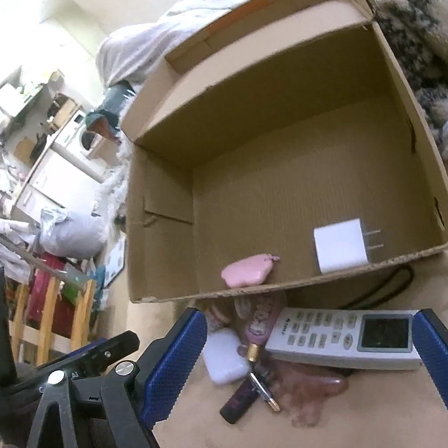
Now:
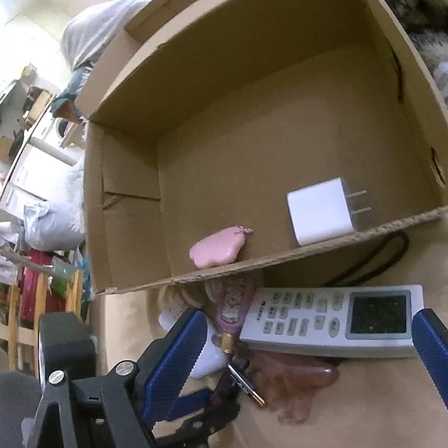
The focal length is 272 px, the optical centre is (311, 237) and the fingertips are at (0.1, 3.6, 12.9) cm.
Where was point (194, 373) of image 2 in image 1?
[216, 379]
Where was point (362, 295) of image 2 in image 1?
[372, 317]
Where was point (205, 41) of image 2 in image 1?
[248, 88]
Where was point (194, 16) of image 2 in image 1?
[240, 65]
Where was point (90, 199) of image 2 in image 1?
[132, 216]
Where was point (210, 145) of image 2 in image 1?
[244, 180]
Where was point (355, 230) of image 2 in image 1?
[370, 262]
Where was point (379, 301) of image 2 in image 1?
[387, 322]
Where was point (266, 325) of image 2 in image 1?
[289, 338]
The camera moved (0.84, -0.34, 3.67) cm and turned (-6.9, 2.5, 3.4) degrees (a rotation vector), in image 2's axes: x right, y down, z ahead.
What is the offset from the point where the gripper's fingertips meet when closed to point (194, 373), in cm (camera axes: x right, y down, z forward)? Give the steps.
In image 1: (216, 379)
Lens distortion: noticeable, but triangulation still works here
With the camera's turn undone = (216, 379) rotated by (6.9, -2.5, -3.4) degrees = (215, 347)
Disparity in y = 347 - 373 = -26 px
Pixels from centre = 347 - 237 = 110 px
Depth = (focal length · move down - pixels from centre · move ahead) / disparity = (272 · (-0.34) - 110 · 3.67) / (-26) = (-92.48 - 403.7) / (-26) = -496.18 / (-26) = 19.1 cm
Right of the camera ≈ -9.8 cm
Down from the camera ≈ 11.4 cm
From the fingertips = (right, down, depth) - fingertips = (-9.8, 11.4, 19.1) - (0.1, 3.6, 12.9) = (-9.9, 7.8, 6.2) cm
Would closing now pinch that exact spot? no
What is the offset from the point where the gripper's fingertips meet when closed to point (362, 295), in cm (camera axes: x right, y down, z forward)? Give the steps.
In image 1: (372, 317)
Lens distortion: too large to triangulate
Estimated depth ≈ 17.2 cm
Right of the camera ≈ 3.3 cm
Down from the camera ≈ 3.8 cm
From the fingertips = (right, down, depth) - fingertips = (3.3, 3.8, 17.2) - (0.1, 3.6, 12.9) = (3.2, 0.2, 4.3) cm
Would closing now pinch that exact spot? no
